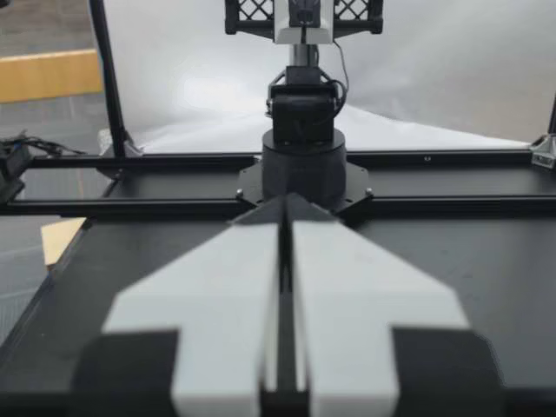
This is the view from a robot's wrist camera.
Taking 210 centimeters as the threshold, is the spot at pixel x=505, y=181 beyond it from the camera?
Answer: No.
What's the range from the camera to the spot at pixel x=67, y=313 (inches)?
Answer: It's about 23.1 inches away.
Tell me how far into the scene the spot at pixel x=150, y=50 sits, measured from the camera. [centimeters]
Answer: Somewhere near 102.3 centimeters.
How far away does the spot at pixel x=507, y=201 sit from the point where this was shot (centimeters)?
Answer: Around 74.4 centimeters.
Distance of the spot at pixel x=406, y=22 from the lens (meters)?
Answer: Its depth is about 1.043 meters.
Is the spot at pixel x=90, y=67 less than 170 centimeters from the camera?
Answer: No.
